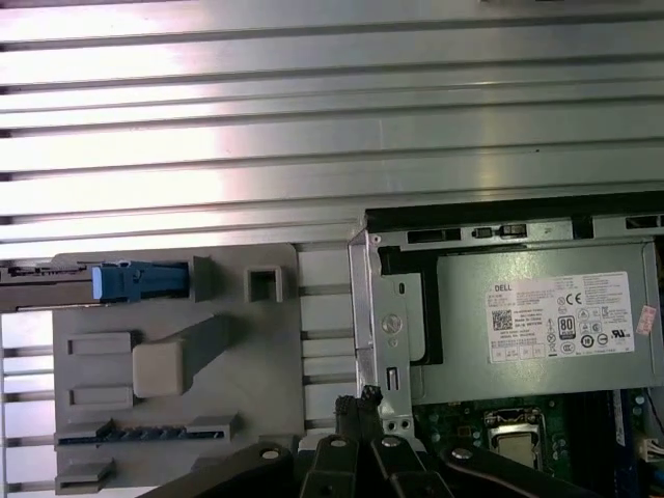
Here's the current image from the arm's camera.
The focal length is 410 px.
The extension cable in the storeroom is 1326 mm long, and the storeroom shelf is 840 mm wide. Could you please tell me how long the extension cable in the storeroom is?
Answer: The extension cable in the storeroom is 1326 mm long.
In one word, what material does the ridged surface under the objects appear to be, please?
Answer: Metal
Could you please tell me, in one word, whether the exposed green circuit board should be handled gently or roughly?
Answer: Gently
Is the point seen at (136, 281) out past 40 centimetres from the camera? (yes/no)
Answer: no
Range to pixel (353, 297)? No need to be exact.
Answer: 36 centimetres
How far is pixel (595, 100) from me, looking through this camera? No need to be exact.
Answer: 38 centimetres
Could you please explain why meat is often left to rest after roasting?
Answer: Resting helps the meat keep more of its juices when it is sliced.
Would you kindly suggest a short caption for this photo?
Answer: Open Dell computer beside a grey parts holder
